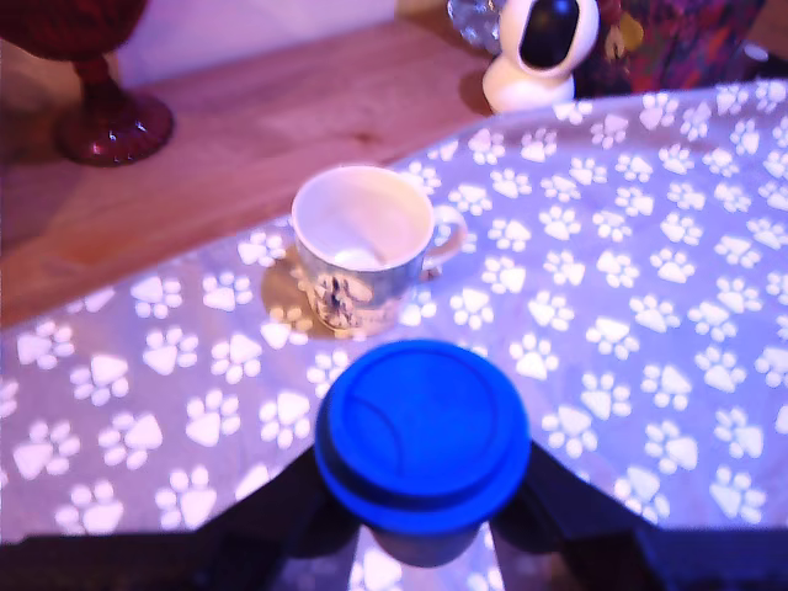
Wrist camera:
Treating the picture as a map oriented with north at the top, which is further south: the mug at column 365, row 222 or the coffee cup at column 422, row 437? the coffee cup
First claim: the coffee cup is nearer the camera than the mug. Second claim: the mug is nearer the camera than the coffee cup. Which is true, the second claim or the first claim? the first claim
